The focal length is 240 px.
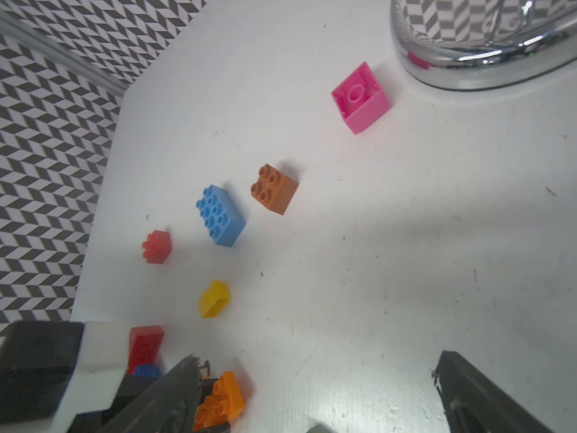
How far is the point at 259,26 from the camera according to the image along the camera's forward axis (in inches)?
12.42

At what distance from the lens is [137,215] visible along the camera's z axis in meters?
0.42

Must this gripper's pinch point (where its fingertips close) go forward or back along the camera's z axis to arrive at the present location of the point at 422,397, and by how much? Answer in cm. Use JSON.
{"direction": "forward", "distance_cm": 3.1}

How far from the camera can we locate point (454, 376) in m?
0.07

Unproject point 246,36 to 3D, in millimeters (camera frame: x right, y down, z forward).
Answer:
(-53, -220, 330)

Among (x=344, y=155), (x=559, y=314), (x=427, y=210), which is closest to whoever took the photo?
(x=559, y=314)

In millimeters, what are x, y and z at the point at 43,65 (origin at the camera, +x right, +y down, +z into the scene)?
(-575, -330, 620)

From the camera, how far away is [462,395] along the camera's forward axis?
0.233ft

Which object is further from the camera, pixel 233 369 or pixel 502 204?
pixel 233 369

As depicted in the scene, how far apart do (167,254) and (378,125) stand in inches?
11.47

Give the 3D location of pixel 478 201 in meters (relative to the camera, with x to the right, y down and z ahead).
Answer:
(0.105, -0.008, 0.128)

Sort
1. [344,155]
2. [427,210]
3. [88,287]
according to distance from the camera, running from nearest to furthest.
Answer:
[427,210], [344,155], [88,287]

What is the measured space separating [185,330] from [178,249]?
9.4cm

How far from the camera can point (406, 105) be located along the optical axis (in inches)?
6.57

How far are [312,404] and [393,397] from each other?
57mm

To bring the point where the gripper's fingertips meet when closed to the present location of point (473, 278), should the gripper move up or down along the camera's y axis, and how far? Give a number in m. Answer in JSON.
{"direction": "up", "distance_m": 0.024}

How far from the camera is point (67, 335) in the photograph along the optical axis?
12.3 centimetres

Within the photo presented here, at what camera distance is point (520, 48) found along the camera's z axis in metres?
0.12

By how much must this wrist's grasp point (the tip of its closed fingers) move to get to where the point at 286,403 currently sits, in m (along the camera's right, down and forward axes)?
(-0.012, 0.073, 0.080)

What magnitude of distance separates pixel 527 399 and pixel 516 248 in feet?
0.21

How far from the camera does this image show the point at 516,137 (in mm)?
124

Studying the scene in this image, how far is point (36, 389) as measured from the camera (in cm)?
10.9

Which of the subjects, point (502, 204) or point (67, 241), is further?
point (67, 241)

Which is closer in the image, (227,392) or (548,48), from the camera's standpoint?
(548,48)

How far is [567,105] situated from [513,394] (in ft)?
0.44

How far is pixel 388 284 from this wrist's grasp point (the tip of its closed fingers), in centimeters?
7.8

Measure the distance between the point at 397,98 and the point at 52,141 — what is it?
779mm
